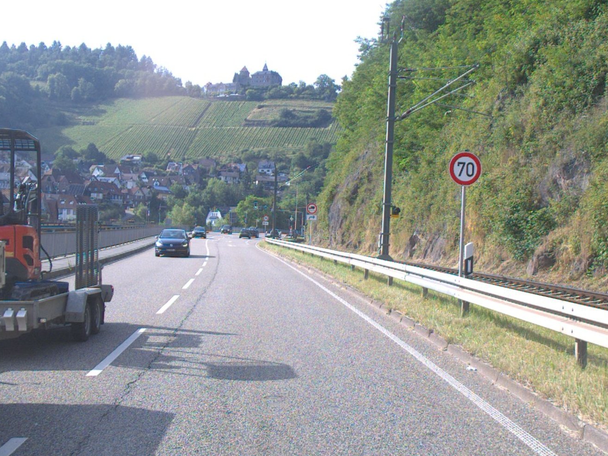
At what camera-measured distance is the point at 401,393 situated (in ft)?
23.3

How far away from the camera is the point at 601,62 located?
109 feet

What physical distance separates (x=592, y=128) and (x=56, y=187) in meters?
24.3

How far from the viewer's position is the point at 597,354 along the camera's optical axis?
8529mm

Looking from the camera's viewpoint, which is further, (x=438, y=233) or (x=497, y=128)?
(x=438, y=233)

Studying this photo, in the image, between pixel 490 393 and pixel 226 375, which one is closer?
pixel 490 393

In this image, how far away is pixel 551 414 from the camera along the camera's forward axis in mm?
6288

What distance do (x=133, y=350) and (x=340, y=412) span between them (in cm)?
394

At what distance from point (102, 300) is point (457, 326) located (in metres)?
5.19

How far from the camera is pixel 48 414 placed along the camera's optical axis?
20.4ft

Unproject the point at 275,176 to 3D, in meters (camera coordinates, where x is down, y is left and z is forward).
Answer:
(-4.93, 2.95, 76.18)

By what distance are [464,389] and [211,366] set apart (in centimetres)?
284

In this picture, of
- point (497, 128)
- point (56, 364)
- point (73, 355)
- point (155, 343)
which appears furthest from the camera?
point (497, 128)

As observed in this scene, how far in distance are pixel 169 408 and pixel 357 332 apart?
521 centimetres

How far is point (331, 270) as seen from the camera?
24.3m

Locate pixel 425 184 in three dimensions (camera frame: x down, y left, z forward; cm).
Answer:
(-274, -805, 4999)

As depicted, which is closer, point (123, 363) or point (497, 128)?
point (123, 363)

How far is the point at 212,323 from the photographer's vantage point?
12.3m

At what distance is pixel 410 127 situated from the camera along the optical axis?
56241 mm

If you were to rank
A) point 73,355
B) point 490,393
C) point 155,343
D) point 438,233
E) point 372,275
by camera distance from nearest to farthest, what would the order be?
point 490,393
point 73,355
point 155,343
point 372,275
point 438,233

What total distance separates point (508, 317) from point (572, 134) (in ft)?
77.2

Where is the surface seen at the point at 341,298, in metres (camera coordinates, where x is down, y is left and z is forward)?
(1.53, -0.84, 16.95)

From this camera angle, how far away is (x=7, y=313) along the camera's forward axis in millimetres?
7621
